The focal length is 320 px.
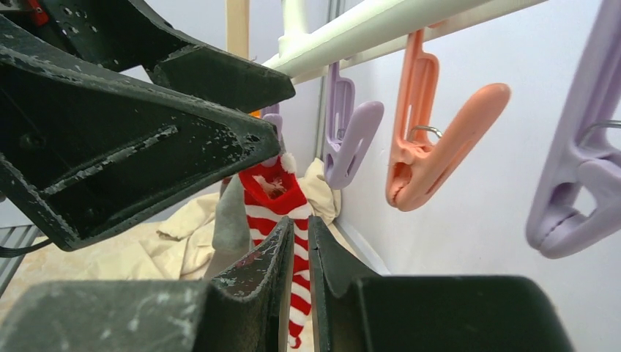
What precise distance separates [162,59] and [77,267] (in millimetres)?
660

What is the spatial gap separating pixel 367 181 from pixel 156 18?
2.100ft

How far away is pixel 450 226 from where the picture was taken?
545 mm

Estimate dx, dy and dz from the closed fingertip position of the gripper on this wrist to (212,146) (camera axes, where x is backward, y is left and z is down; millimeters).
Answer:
(40, 30, -31)

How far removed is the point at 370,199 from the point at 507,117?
383 mm

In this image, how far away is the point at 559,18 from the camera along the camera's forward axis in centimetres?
36.4

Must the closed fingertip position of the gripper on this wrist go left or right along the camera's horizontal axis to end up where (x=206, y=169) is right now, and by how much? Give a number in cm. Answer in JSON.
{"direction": "left", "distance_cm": 3.3}

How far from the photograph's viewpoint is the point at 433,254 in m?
0.58

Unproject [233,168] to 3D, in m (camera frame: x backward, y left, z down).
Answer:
(-0.113, 0.028, -0.003)

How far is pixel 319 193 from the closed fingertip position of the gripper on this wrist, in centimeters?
68.3

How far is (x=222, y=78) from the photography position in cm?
18.3

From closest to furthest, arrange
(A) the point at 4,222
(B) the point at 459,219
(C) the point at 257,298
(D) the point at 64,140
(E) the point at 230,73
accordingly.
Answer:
(C) the point at 257,298, (D) the point at 64,140, (E) the point at 230,73, (B) the point at 459,219, (A) the point at 4,222

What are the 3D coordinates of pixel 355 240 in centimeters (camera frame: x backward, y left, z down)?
(-81.3, -11.5, 15.9)

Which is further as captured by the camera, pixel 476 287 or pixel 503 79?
pixel 503 79

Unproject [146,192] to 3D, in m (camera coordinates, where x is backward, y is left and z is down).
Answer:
(-0.115, 0.060, 0.005)

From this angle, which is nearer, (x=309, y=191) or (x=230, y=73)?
(x=230, y=73)

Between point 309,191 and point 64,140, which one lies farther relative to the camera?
point 309,191

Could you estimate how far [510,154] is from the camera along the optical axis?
43.3cm

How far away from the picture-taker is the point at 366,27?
12.4cm

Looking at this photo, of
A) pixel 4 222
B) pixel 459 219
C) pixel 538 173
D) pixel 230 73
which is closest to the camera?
pixel 230 73

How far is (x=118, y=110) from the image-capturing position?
0.10 m

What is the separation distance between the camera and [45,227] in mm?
104

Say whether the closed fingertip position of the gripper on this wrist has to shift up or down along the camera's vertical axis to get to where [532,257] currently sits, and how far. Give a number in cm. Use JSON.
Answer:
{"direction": "down", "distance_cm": 8.5}

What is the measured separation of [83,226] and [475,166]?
0.51m

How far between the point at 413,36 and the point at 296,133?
801 mm

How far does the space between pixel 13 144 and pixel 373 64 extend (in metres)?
0.69

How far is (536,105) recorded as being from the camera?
0.40m
